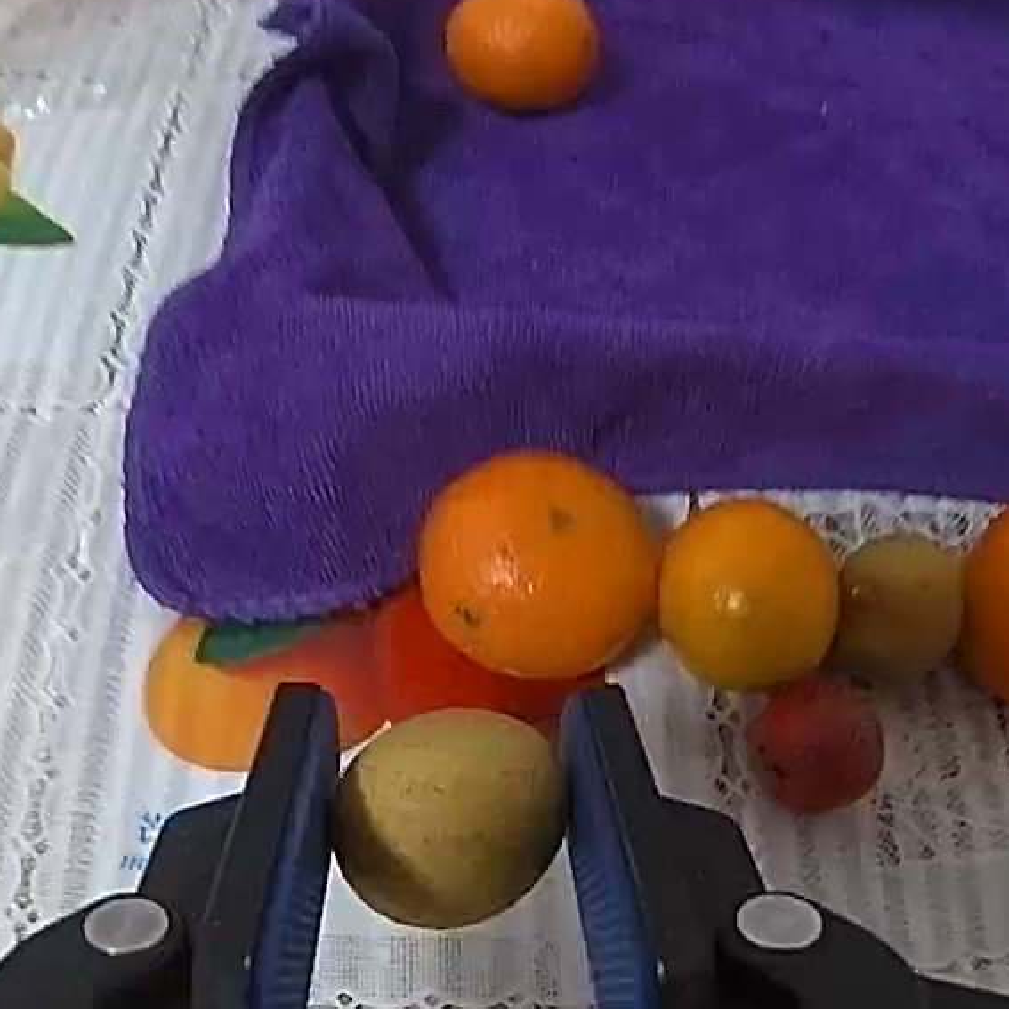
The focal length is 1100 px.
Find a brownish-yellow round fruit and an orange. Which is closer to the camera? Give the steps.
Brownish-yellow round fruit: pixel (447, 815), depth ≈ 11.0 cm
Orange: pixel (536, 550), depth ≈ 17.8 cm
Comparison: 11.0 < 17.8
Closer to the camera: brownish-yellow round fruit
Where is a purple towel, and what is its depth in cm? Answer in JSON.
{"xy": [853, 221], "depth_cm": 26.8}
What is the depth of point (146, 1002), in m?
0.071
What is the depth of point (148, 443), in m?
0.199
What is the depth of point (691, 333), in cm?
19.7
